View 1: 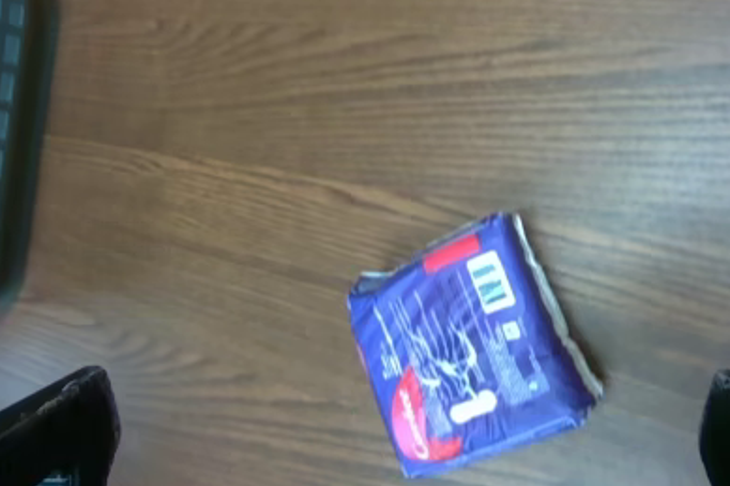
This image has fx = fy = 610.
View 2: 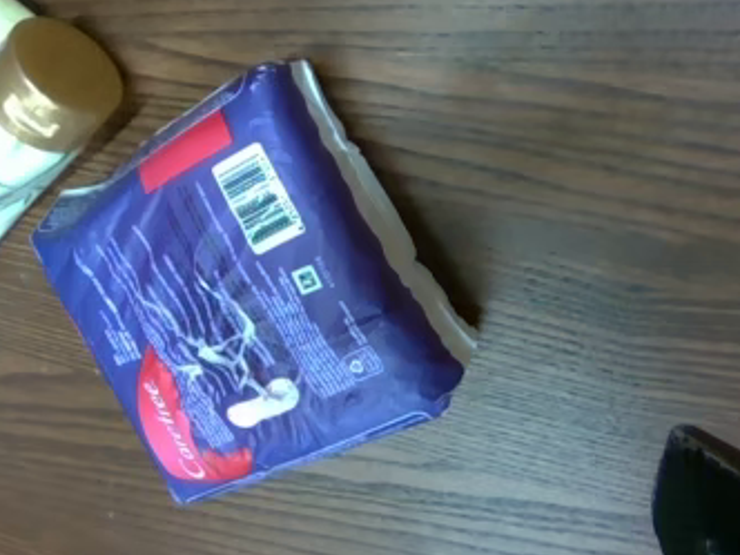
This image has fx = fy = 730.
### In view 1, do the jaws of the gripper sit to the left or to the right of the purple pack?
Left.

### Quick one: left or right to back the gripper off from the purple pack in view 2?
Right.

